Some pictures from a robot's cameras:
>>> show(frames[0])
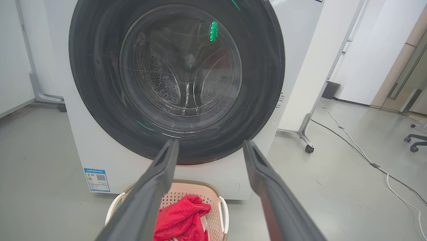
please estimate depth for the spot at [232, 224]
Approximately 0.586 m
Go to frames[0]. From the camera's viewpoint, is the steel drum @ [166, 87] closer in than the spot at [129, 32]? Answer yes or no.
No
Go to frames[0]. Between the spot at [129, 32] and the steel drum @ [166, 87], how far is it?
Approximately 0.138 m
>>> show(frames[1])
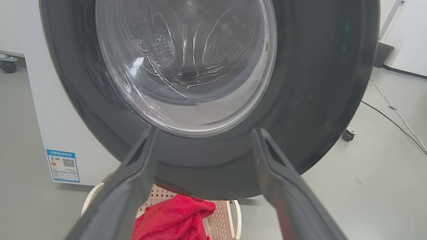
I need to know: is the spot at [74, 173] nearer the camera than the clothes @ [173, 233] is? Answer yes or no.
No
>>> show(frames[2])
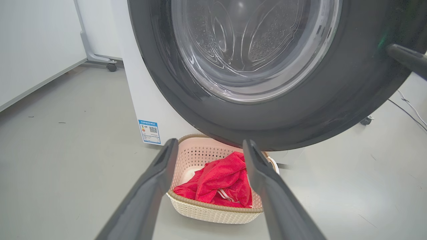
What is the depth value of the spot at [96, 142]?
Approximately 0.546 m
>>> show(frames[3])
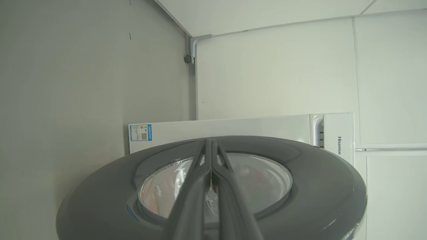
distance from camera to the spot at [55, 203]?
Approximately 0.393 m
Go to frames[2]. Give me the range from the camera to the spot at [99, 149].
Approximately 0.529 m
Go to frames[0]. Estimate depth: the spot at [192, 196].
Approximately 0.487 m
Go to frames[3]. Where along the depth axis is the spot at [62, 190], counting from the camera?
Approximately 0.409 m
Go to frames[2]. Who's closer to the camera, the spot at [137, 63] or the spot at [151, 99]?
The spot at [137, 63]
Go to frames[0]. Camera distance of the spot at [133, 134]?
Approximately 0.401 m
